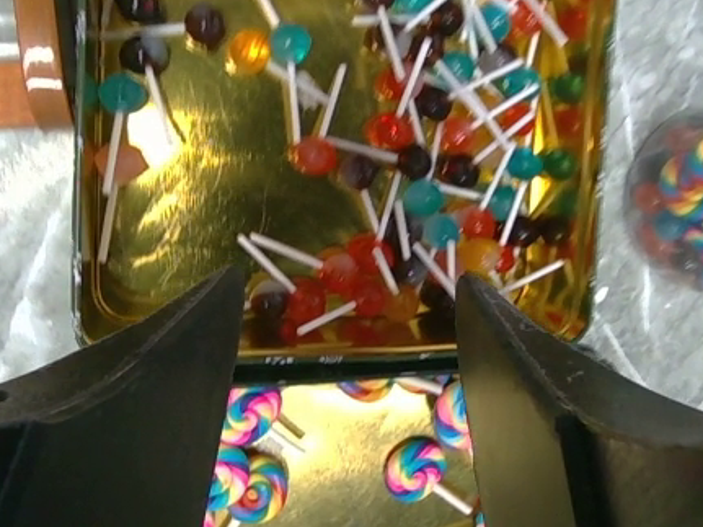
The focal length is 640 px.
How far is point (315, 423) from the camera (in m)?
0.25
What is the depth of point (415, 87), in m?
0.24
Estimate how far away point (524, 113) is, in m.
0.25
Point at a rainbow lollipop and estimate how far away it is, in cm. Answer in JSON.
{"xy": [416, 464], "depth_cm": 25.9}
